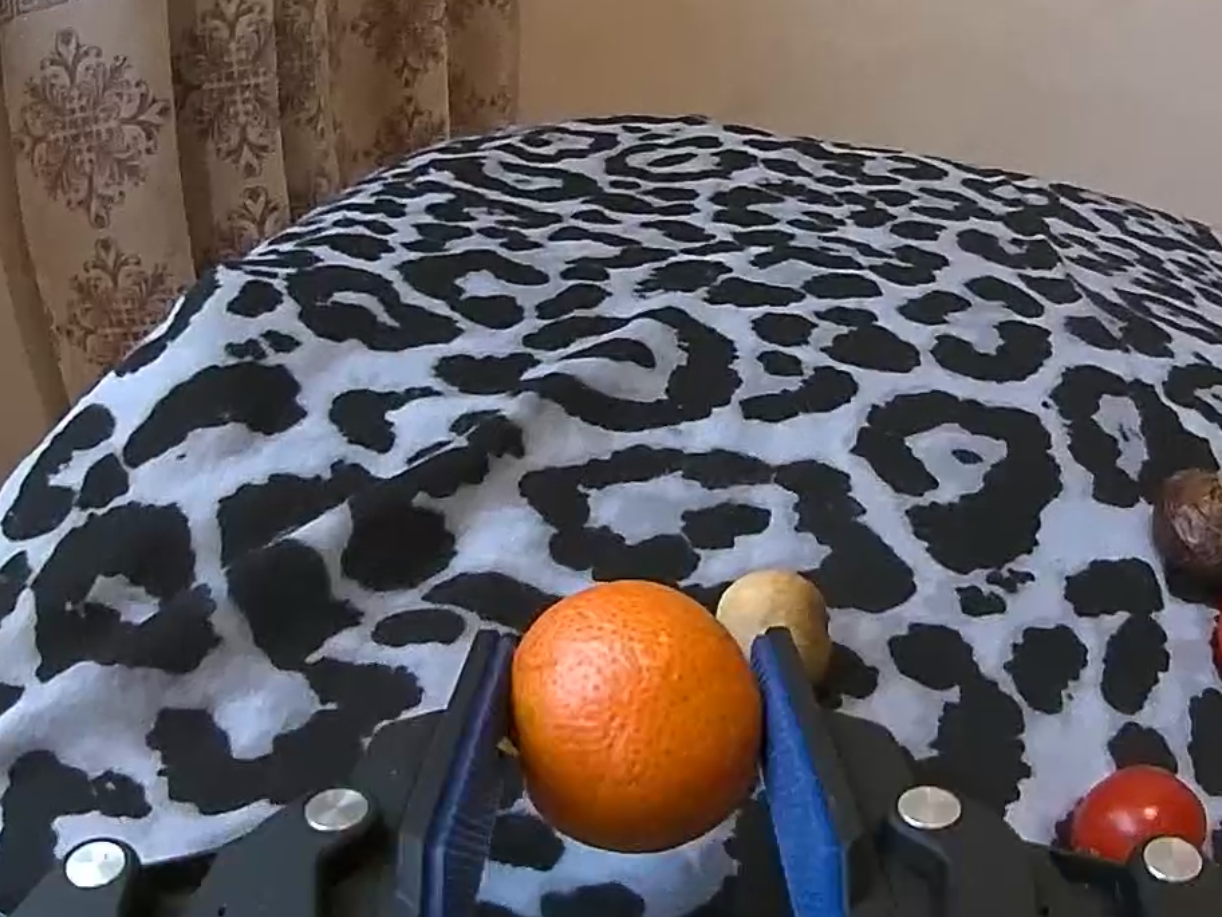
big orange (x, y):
[635, 713]
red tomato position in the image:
[1138, 811]
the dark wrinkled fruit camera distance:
8 inches.
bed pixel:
[642, 389]
